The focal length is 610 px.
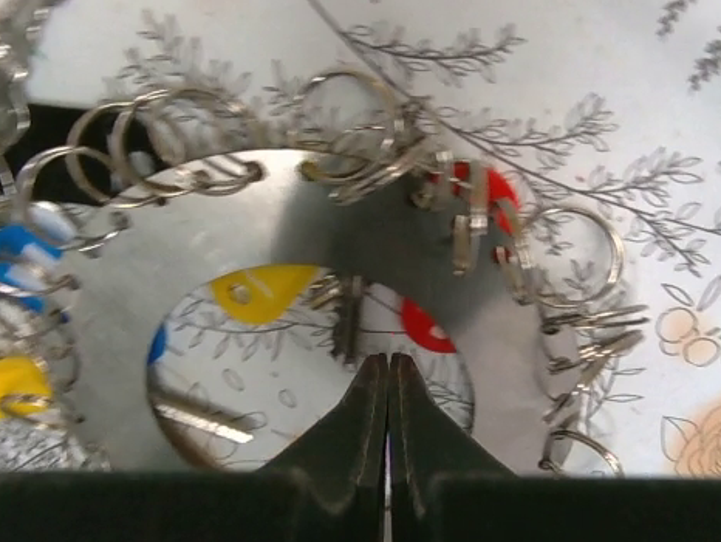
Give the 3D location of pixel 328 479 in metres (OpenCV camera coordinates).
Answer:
(-0.004, 0.026, 0.075)

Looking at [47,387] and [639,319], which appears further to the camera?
[47,387]

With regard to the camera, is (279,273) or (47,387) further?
(47,387)

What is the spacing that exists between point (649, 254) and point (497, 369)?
0.044 m

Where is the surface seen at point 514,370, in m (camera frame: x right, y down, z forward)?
(0.038, 0.024, 0.146)

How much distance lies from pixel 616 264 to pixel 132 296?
4.49 inches

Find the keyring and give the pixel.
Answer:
(597, 220)

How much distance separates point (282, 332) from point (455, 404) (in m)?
0.049

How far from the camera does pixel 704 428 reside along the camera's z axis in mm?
152

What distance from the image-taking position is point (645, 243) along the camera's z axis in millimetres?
132

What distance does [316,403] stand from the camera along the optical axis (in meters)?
0.166

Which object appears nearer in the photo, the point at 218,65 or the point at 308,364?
the point at 218,65

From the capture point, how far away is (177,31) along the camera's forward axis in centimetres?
12.7

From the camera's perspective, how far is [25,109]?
13.8 centimetres

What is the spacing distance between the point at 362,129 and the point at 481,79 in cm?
2.7

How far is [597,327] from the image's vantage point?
143 millimetres

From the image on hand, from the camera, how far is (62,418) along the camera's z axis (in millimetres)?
175

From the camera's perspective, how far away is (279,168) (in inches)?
5.07
